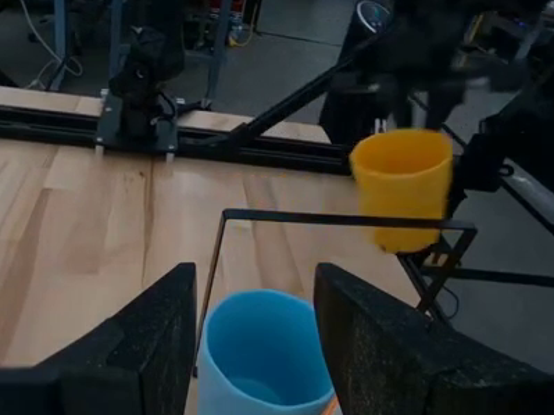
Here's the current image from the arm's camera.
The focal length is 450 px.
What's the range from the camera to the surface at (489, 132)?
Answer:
Approximately 794mm
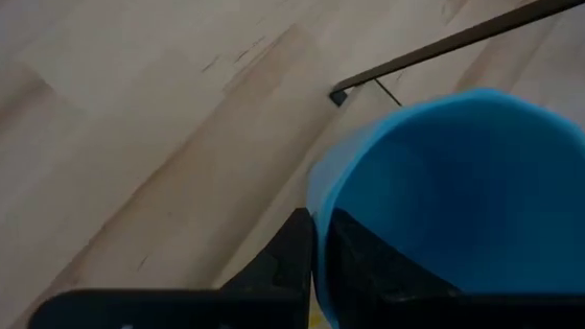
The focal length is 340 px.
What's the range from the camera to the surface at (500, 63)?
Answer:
Approximately 319mm
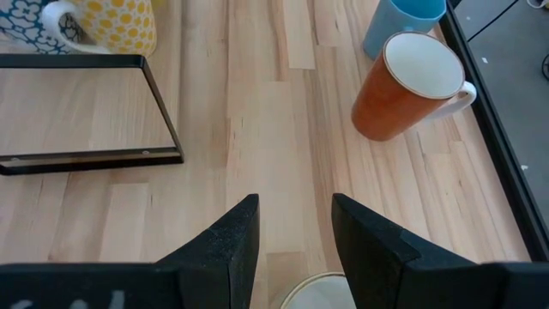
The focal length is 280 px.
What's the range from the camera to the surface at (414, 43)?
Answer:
Approximately 318mm
